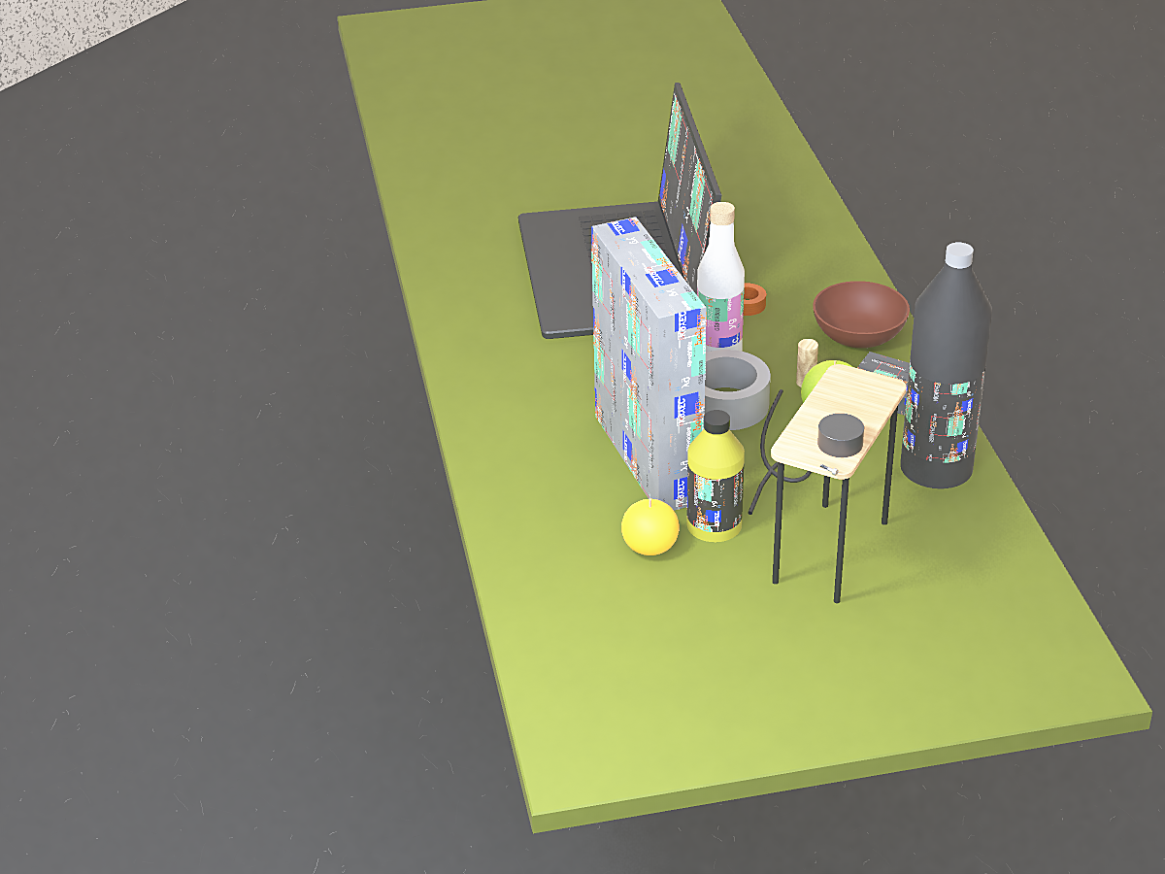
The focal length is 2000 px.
### Give the range difference of the point at column 232, row 426 relative to the bowl located at column 860, row 313. Give it in centimeters.
113 centimetres

### Can you tell how far the bottle located at column 715, row 481 is from the camera (centimeters)?
229 centimetres

### Estimate the distance that separates the bottle located at column 715, row 481 and the cylinder located at column 806, row 358. Give it in centimeters.
33 centimetres

### How far does the point at column 728, row 393 lie from the point of view of this shot (centimeters)?
249 centimetres

### If you measured straight from the point at column 232, row 426 to the bowl located at column 860, row 313 with a ruler, what would you get (centimeters)?
155 centimetres

### Which lies at a shorter distance from the camera: the point at column 702, row 672 or the cylinder located at column 806, row 358?
the point at column 702, row 672

### Does the point at column 701, row 522 lie farther from the camera than the point at column 391, row 280?
no

